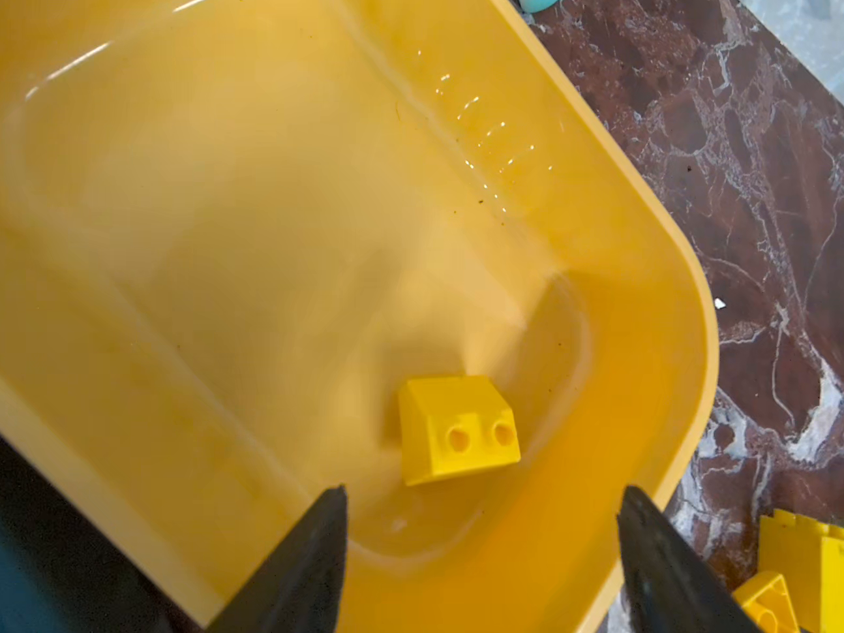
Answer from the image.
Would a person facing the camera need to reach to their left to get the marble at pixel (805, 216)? Yes.
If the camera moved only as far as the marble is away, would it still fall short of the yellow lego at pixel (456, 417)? No.
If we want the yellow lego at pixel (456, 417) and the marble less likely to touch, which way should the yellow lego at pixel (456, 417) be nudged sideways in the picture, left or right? Left.
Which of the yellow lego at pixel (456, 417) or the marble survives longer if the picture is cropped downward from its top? The yellow lego.
